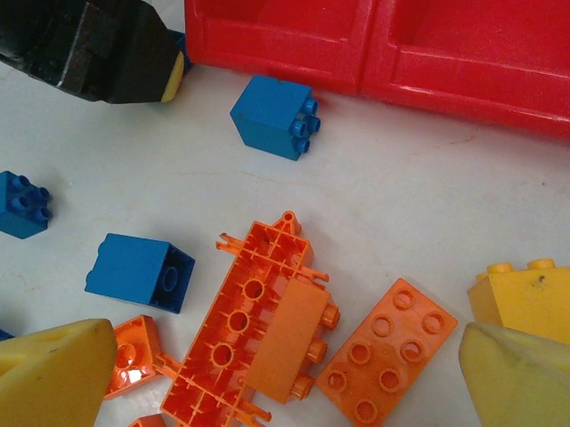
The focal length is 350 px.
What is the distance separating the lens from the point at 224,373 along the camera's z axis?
0.532 ft

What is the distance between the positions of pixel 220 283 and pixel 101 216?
99mm

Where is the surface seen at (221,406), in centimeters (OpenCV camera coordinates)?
(-2.6, 8.2, 14.7)

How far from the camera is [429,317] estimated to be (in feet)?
0.519

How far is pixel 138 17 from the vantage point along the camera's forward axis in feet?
0.624

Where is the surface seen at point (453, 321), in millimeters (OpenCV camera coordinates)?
(76, 48, 154)

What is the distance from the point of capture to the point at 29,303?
21.3 cm

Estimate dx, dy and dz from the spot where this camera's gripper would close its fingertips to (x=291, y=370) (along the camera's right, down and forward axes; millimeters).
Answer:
(2, 29, 45)

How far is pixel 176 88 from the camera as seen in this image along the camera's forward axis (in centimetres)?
24.7

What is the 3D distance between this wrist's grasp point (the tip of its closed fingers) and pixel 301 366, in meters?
0.055

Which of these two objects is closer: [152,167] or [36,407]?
[36,407]

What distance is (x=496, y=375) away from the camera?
3.15 inches

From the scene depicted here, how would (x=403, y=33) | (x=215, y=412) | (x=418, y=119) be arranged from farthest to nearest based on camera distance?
(x=418, y=119)
(x=403, y=33)
(x=215, y=412)

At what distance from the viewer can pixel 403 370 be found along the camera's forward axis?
0.150 m

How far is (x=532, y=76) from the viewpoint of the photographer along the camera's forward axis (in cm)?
15.9

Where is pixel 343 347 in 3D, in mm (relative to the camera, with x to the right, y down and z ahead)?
(27, 61, 158)

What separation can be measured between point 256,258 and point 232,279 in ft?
0.050

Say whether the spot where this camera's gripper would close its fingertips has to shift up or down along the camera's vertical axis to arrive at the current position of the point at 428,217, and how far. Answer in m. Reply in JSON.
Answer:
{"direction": "up", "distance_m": 0.032}

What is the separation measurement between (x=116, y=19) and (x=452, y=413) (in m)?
0.248

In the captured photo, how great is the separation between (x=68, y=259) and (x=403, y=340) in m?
0.203

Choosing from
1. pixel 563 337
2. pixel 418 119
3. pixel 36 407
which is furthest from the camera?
pixel 418 119

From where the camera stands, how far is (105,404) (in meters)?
0.179

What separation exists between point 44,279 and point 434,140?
0.829ft

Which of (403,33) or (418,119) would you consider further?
(418,119)

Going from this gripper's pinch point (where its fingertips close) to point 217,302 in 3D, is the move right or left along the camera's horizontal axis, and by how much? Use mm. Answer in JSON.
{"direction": "left", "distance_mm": 32}

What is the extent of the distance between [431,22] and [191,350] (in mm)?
250

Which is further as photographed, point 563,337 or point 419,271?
point 419,271
